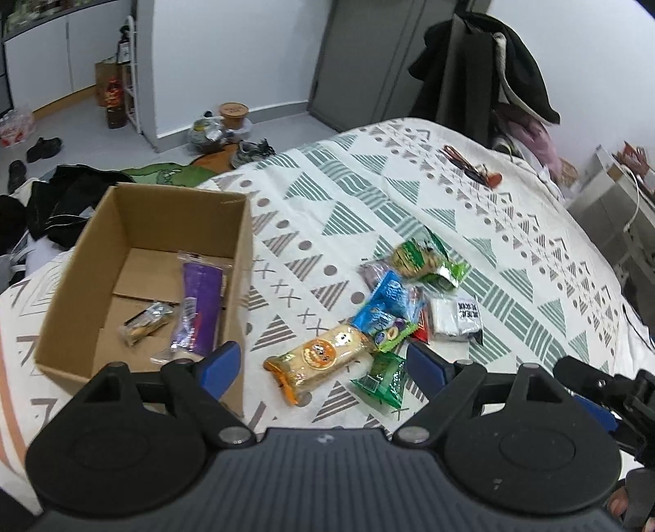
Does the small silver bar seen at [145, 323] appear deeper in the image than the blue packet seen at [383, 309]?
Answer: No.
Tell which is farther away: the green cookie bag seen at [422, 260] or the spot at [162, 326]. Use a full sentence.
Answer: Checking the green cookie bag seen at [422, 260] against the spot at [162, 326], the farther from the camera turns out to be the green cookie bag seen at [422, 260].
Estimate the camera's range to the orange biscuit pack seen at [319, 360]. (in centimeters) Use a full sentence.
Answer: In camera coordinates, the orange biscuit pack seen at [319, 360] has a depth of 26.6 centimeters.
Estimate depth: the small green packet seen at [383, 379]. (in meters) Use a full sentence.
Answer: From the viewpoint of this photo, the small green packet seen at [383, 379] is 0.256 meters away.
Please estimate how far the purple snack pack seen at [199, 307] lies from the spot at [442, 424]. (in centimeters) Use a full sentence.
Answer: Going straight from the purple snack pack seen at [199, 307] to the spot at [442, 424] covers 24.0 centimeters.
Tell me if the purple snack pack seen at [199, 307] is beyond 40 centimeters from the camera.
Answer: No.
